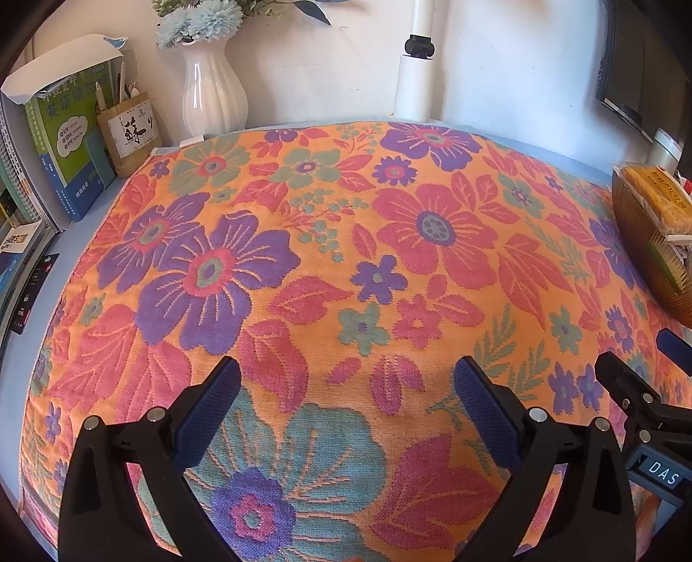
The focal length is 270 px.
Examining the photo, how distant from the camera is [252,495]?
0.273 feet

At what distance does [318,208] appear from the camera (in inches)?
7.75

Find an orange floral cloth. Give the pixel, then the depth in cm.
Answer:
[346,242], 17.4 cm

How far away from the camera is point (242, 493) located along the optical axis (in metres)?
0.083

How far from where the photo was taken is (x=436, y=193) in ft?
0.693

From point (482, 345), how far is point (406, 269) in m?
0.065

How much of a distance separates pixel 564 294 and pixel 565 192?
0.196 meters

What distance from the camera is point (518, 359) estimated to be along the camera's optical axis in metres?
0.122

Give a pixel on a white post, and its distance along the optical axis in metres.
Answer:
(418,61), 0.220 metres

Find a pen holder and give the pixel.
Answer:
[128, 134]

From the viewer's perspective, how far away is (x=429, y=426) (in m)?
0.105

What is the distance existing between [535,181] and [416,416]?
300mm

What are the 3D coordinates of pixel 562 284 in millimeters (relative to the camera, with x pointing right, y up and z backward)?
(165, 0, -155)

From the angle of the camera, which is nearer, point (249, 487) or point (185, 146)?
point (249, 487)

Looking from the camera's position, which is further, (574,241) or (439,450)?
(574,241)

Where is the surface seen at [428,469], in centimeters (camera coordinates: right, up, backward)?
(3.6, -8.1, -9.2)

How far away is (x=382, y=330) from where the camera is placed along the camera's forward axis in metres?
0.136

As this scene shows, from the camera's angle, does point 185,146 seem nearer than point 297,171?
No

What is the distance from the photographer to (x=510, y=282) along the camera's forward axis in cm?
15.5

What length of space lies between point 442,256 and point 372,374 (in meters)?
0.093
